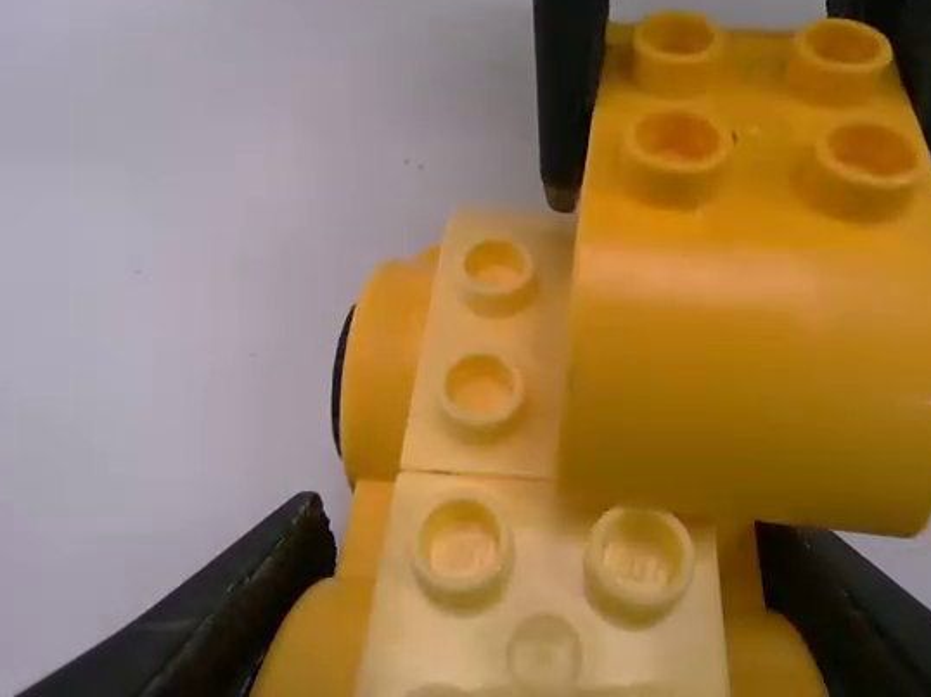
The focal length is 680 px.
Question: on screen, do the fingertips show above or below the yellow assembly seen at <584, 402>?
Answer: below

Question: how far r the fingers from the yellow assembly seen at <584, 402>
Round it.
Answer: 4 cm

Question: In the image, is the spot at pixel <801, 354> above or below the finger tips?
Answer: above

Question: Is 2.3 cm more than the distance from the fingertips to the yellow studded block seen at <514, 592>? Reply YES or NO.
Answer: NO

